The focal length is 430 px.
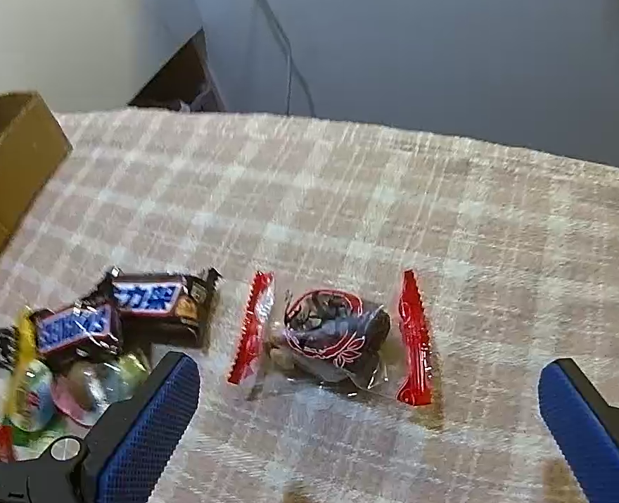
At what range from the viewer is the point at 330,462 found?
0.538 feet

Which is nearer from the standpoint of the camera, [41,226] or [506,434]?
[506,434]

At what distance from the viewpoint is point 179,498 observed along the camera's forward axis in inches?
6.54

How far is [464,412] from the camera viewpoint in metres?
0.16

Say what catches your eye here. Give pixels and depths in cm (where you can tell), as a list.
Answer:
- checked table (573, 287): 17.8 cm
- crinkly red-edged clear snack packet (333, 336)
- checked tablecloth (503, 245): 20.0 cm

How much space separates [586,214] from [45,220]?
1.224 ft

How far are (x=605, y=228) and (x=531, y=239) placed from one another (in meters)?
0.04

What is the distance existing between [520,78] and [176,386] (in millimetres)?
663

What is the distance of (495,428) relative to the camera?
0.508 ft

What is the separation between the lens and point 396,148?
0.25 metres

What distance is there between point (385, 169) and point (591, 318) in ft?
0.46

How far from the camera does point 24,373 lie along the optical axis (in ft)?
0.66

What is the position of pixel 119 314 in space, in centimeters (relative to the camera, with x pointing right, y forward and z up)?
(-9.6, 20.1, -3.1)

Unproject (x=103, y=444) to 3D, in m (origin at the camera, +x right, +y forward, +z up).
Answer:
(-0.043, 0.074, -0.039)

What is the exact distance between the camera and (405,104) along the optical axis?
70.6 cm

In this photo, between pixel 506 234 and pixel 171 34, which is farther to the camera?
pixel 171 34

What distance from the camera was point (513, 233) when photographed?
0.664 ft

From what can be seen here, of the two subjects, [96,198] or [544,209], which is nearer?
[544,209]
